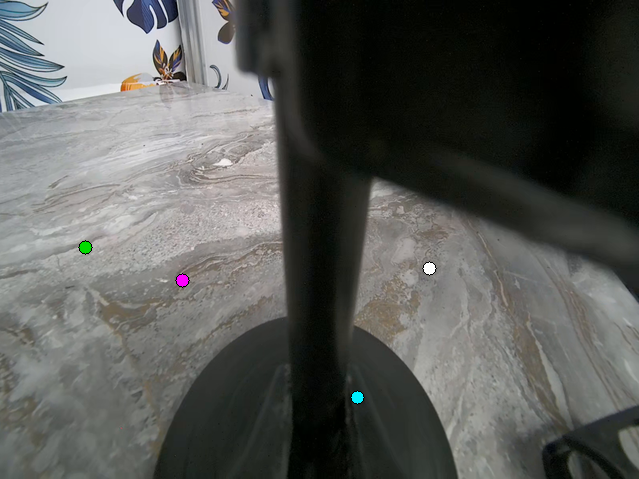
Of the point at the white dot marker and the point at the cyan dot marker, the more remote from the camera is the point at the white dot marker.
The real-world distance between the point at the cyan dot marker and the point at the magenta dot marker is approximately 0.138m.
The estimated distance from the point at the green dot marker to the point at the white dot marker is 0.246m.
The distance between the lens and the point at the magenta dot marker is 0.173m.
